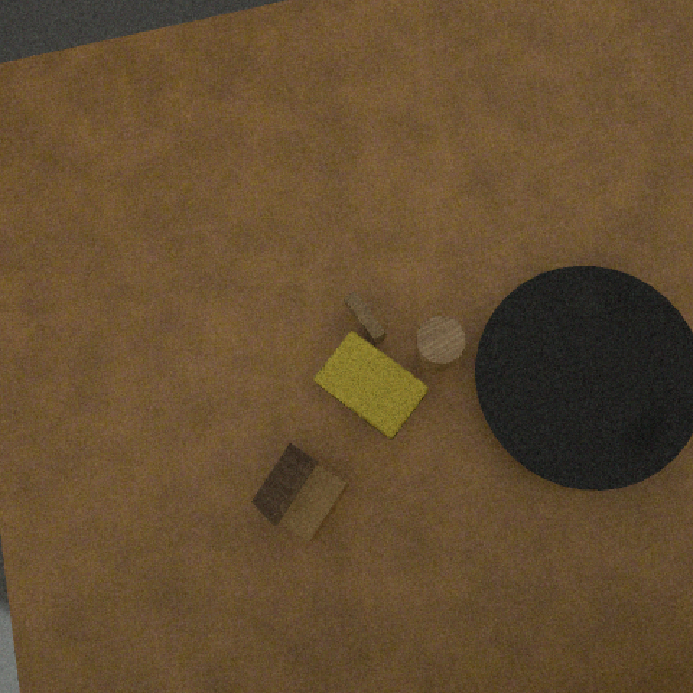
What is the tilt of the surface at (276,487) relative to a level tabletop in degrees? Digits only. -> 61
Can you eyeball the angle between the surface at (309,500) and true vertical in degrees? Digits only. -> 90
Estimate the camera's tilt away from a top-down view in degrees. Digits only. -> 13
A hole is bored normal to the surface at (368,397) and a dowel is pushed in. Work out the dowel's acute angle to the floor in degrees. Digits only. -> 90
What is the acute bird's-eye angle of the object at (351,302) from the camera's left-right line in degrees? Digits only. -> 55
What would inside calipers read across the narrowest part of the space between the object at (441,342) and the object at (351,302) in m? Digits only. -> 0.037
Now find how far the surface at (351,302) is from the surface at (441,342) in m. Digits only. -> 0.119
